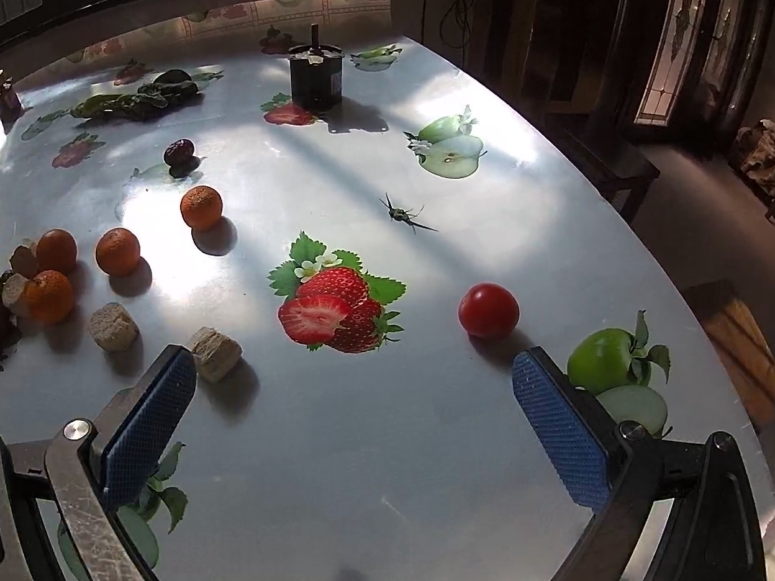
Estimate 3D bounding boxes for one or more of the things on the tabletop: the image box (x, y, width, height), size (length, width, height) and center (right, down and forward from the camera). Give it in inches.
1. red tomato: [458, 283, 62, 57]; [1.2, 0.9, 1.0]; [2.1, 0.6, 7.9] in

